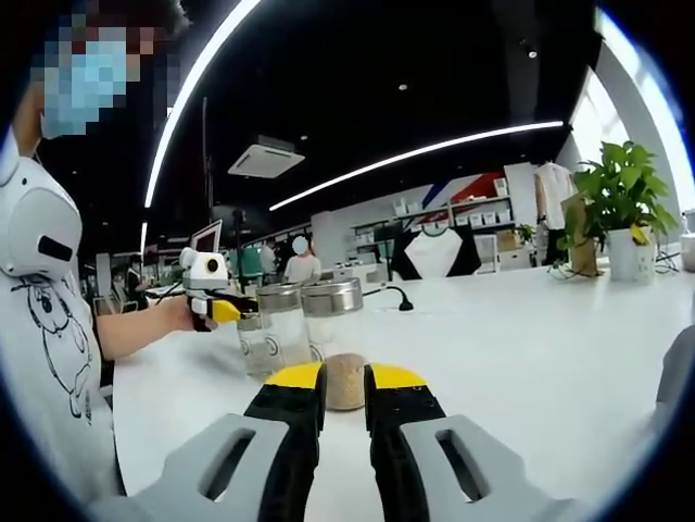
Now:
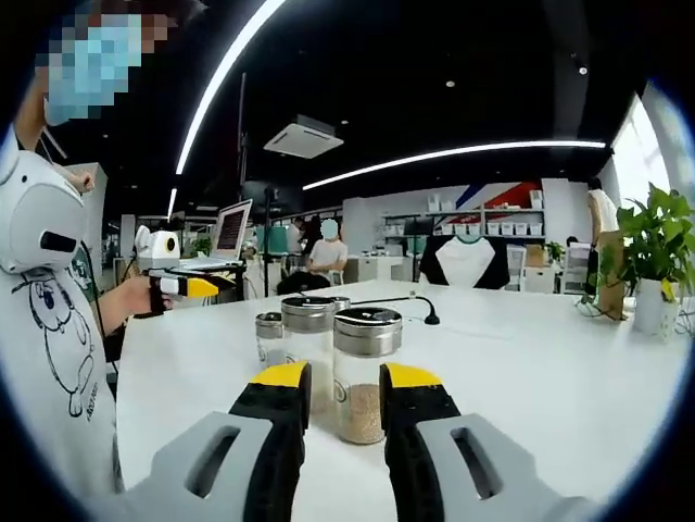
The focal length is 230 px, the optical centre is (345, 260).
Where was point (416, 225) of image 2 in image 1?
[385, 230]
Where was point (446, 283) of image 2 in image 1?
[419, 277]
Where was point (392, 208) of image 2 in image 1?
[360, 217]
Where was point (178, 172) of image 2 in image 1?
[147, 205]
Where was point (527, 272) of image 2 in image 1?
[501, 257]
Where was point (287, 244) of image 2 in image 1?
[261, 264]
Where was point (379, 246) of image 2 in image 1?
[352, 256]
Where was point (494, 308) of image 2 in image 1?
[467, 289]
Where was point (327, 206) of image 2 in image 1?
[296, 224]
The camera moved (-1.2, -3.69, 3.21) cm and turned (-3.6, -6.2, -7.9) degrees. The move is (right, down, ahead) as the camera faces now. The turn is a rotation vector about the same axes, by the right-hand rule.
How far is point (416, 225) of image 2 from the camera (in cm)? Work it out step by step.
In image 1: (385, 230)
Lens distortion: small
Corrected for the turn = (385, 230) rotated by (3.6, 6.2, 7.9) degrees = (417, 222)
Disparity in y = 222 − 225 = -3 px, too small to triangulate
Depth by eye ≈ 401.6 cm
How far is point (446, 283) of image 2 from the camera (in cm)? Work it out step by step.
In image 1: (419, 277)
Lens distortion: too large to triangulate
Depth by eye ≈ 108.1 cm
